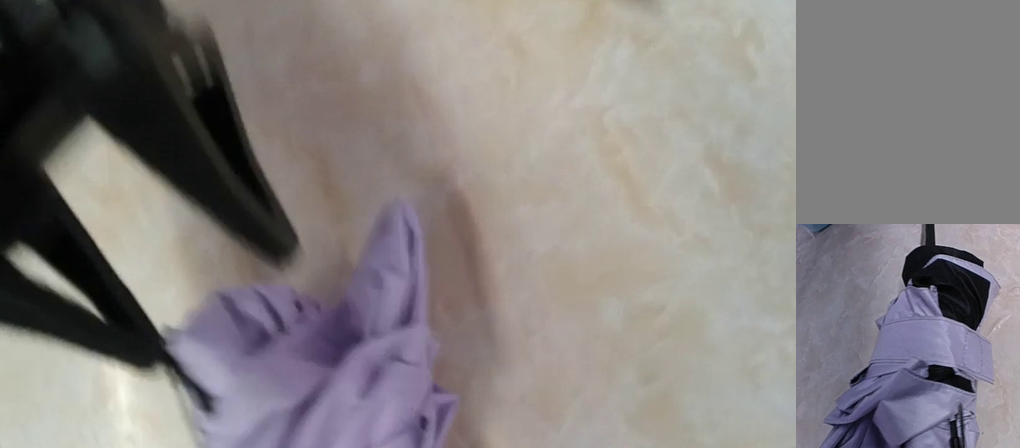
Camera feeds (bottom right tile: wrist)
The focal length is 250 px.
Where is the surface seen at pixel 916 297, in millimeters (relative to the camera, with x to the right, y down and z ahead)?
(5, -23, 147)

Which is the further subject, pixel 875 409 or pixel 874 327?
pixel 874 327

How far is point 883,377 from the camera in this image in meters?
0.136

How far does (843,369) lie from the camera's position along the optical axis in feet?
0.748

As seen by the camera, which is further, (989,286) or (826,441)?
(989,286)

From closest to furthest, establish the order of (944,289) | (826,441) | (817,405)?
(826,441), (944,289), (817,405)

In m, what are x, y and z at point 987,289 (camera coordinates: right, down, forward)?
(0.054, -0.032, 0.160)

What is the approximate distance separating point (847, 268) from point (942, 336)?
20.7 cm

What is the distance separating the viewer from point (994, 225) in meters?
0.241

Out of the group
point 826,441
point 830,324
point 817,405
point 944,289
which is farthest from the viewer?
point 830,324

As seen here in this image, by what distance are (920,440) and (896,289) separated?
0.571 feet

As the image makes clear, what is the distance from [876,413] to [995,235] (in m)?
0.214

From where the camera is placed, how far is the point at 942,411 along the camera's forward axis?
4.20 inches

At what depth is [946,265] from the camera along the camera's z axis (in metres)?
0.157

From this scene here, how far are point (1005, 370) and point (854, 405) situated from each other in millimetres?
111

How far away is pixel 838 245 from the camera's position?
331 millimetres

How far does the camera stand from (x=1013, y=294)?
0.198 metres

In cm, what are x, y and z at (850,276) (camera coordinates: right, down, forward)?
(-6.9, -7.2, 28.6)

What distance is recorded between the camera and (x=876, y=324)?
233 mm

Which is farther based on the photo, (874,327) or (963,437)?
(874,327)

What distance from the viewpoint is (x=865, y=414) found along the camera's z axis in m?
0.125

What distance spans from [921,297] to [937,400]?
0.063 metres

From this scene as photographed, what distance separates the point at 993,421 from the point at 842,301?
0.200m
